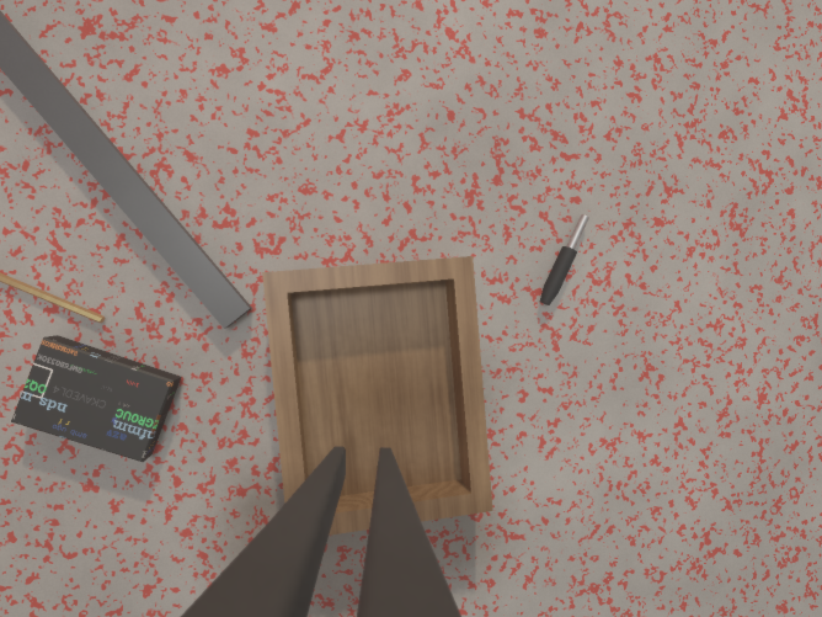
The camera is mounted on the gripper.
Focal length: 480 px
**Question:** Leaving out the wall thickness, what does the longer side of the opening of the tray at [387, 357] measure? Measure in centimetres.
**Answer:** ~9 cm.

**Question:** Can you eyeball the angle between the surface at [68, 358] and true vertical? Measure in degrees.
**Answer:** ~90 degrees.

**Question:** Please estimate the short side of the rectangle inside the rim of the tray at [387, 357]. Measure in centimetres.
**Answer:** ~7 cm.

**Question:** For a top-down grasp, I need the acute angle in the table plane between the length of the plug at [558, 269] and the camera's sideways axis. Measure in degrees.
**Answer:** ~64 degrees.

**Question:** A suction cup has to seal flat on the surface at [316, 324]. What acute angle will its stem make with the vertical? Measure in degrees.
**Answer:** ~0 degrees.

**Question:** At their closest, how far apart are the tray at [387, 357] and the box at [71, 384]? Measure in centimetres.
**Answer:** ~4 cm.

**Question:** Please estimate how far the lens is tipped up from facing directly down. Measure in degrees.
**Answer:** ~9 degrees.

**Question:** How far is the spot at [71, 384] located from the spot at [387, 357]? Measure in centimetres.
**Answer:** ~13 cm.

